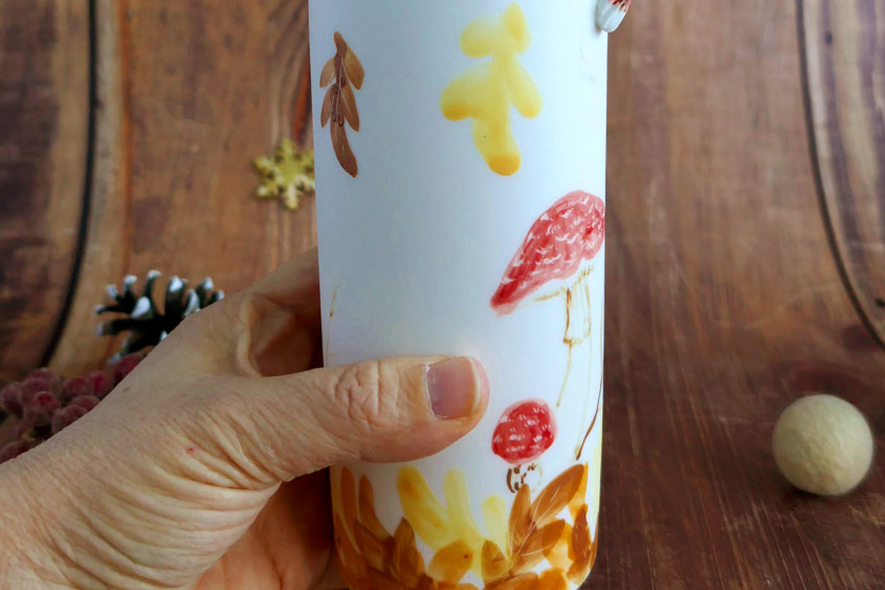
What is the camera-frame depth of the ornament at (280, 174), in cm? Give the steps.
Edge pixels: (288, 138), (288, 210)
Real span across the view: about 2.7 cm
Apparent span = 210 - 138 = 72 px
Focal length: about 1030 px
Depth = focal length * real span / apparent span = 1030 * 2.7 / 72 = 38.6 cm
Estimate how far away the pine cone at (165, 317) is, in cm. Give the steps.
Edge pixels: (118, 357), (217, 288)
Real span across the view: about 4.1 cm
Apparent span = sqrt((217 - 118)^2 + (357 - 288)^2) = 121 px
Depth = focal length * real span / apparent span = 1030 * 4.1 / 121 = 34.9 cm
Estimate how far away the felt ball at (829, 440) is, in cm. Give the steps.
Edge pixels: (824, 394), (824, 497)
Real span across the view: about 2.9 cm
Apparent span = 497 - 394 = 103 px
Depth = focal length * real span / apparent span = 1030 * 2.9 / 103 = 29.0 cm
